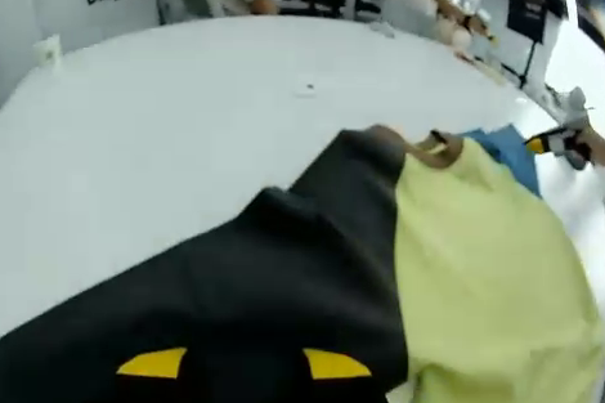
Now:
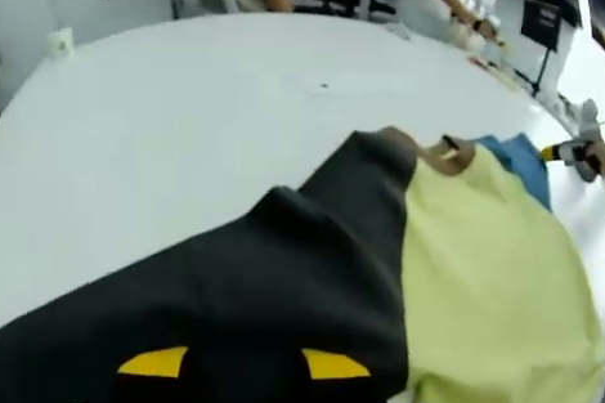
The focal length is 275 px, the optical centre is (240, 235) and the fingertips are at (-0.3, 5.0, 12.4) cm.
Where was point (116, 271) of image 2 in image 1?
[112, 276]
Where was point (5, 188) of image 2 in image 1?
out of view
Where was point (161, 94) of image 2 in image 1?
[148, 100]
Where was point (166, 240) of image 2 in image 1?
[159, 244]
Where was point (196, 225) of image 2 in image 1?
[187, 229]
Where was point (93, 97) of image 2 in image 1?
[80, 102]
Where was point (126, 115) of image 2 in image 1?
[113, 121]
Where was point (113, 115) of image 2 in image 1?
[101, 121]
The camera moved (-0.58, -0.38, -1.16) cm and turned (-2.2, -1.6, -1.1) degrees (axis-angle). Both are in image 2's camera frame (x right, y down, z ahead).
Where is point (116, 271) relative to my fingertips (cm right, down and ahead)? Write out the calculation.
Same point in image 1: (112, 276)
Lens distortion: too large to triangulate
Estimated depth ≈ 14.3 cm
Right of the camera ≈ -7.0 cm
Down from the camera ≈ 2.0 cm
Offset = (right, down, depth) − fingertips = (-7.0, 2.0, 14.3) − (-0.3, 5.0, 12.4) = (-6.7, -3.0, 1.9) cm
Would the fingertips close on that exact spot? no
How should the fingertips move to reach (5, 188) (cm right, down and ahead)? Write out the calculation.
Same point in image 1: out of view, so can't triangulate
Estimated depth ≈ 14.1 cm
Right of the camera ≈ -16.8 cm
Down from the camera ≈ -3.4 cm
Offset = (right, down, depth) − fingertips = (-16.8, -3.4, 14.1) − (-0.3, 5.0, 12.4) = (-16.5, -8.4, 1.7) cm
Would the fingertips close on that exact spot? no
